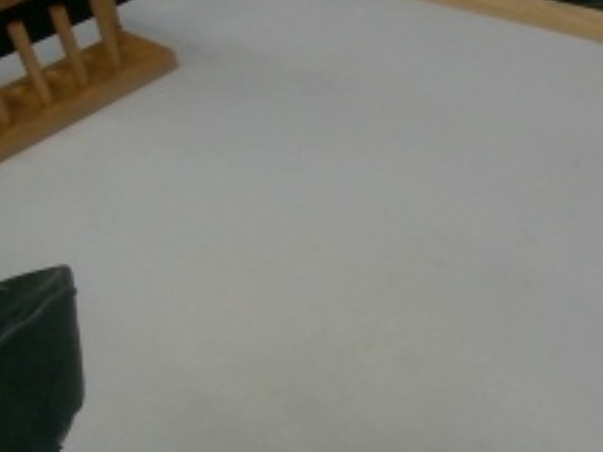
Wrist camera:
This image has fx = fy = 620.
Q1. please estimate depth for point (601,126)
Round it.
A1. 37cm.

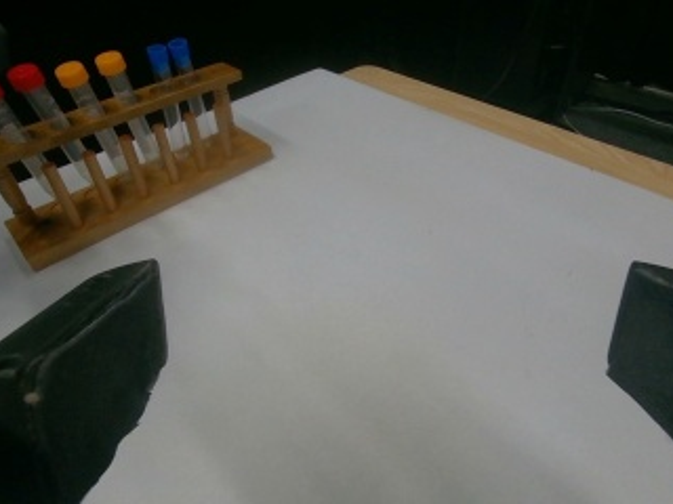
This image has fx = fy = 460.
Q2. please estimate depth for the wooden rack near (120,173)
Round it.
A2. 43cm.

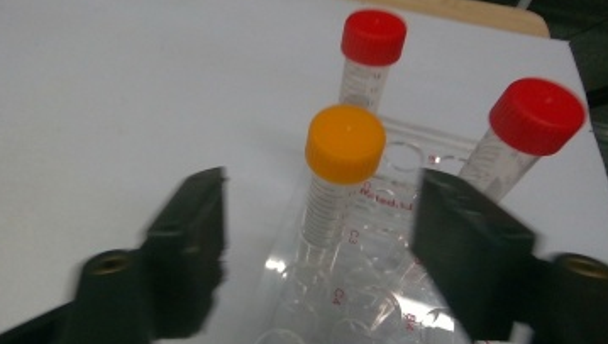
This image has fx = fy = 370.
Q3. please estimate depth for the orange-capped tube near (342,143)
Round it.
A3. 10cm.

